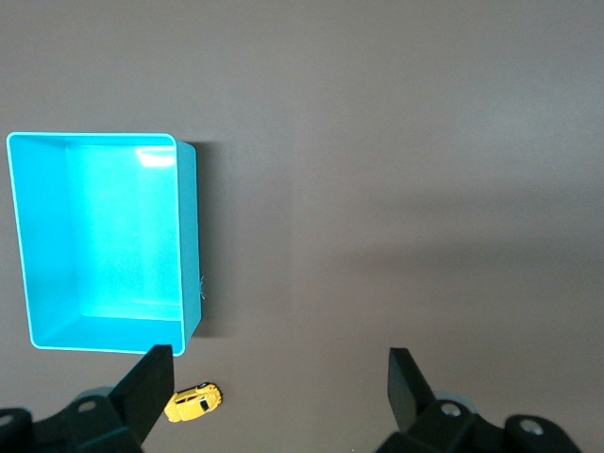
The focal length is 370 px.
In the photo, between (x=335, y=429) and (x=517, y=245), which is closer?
(x=517, y=245)

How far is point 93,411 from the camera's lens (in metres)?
0.104

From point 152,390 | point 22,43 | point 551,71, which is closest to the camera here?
point 152,390

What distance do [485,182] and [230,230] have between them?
0.413 m

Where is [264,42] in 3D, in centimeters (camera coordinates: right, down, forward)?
(-6.1, -28.5, 55.3)

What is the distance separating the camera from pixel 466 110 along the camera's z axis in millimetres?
551

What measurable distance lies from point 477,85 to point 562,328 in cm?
41.9

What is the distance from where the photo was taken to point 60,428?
0.099m

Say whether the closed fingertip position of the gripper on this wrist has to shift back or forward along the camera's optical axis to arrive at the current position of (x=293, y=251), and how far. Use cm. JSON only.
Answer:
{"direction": "forward", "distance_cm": 44.1}

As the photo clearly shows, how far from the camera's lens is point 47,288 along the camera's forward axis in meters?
0.579

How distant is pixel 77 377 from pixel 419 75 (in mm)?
789

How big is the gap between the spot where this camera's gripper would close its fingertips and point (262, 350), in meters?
0.502

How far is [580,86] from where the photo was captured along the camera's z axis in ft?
1.758

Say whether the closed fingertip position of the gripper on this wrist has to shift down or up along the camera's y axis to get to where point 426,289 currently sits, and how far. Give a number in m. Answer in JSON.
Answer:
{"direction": "down", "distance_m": 0.034}

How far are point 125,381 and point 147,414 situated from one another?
0.016 metres

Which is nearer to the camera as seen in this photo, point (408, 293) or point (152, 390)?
point (152, 390)

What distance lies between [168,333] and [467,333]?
49.9 centimetres

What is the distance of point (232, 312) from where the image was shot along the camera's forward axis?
632 mm

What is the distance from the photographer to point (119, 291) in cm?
63.9

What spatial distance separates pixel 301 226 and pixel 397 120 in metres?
0.224

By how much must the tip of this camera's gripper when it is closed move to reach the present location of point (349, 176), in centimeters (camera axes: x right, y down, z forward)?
(8.1, -14.7, 41.5)

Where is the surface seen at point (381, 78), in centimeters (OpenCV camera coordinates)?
(11.6, -23.0, 55.1)

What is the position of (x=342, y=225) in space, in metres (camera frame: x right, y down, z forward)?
(0.060, -0.009, 0.593)

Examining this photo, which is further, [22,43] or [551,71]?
[22,43]

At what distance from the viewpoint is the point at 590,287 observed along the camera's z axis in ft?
1.917

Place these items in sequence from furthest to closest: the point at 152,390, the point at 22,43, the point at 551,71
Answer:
the point at 22,43
the point at 551,71
the point at 152,390

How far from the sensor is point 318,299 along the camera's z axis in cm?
61.7
